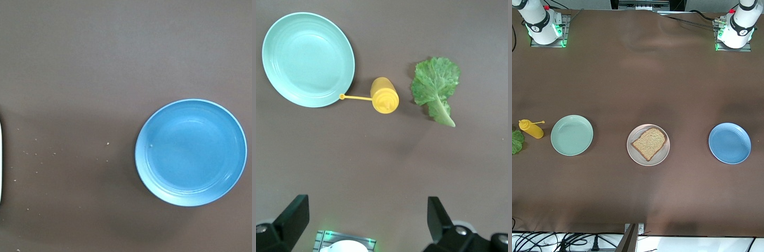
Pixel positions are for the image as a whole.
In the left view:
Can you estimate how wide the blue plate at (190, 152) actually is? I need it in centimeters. Approximately 19.9 cm.
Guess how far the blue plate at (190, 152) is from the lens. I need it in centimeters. Estimated at 50.4 cm.
